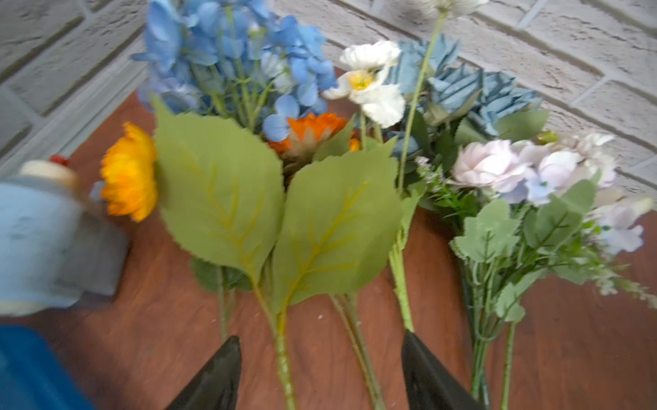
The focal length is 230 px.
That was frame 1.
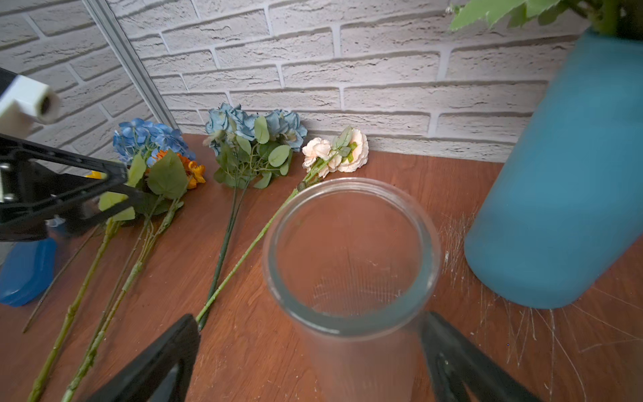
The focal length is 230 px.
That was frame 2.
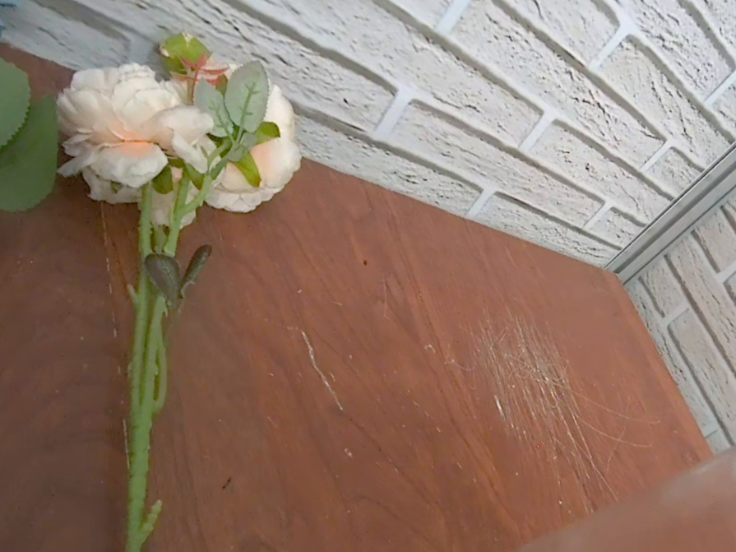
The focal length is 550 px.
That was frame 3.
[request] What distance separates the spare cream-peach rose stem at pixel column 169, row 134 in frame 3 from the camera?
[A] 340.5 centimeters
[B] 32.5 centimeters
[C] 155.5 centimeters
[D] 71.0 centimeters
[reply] B
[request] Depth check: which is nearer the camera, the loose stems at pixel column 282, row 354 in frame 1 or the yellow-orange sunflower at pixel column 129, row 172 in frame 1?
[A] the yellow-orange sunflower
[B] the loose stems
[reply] A
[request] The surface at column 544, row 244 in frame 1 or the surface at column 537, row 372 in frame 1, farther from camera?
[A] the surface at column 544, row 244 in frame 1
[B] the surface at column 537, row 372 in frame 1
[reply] B
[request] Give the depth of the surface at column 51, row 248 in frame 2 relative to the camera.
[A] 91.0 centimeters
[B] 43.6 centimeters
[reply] B
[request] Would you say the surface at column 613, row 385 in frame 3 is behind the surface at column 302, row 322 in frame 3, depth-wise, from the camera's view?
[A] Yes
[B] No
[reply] A
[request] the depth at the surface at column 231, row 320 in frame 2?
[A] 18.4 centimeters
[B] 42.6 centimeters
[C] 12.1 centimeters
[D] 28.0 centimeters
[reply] D
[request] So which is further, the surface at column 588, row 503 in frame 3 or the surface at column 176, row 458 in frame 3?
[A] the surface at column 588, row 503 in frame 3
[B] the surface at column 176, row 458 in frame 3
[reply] A
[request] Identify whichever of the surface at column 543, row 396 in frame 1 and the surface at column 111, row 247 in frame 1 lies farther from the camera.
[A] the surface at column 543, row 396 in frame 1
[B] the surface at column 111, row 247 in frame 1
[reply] A
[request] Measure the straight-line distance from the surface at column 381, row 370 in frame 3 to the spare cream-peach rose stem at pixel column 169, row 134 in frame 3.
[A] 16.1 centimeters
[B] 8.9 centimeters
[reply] A
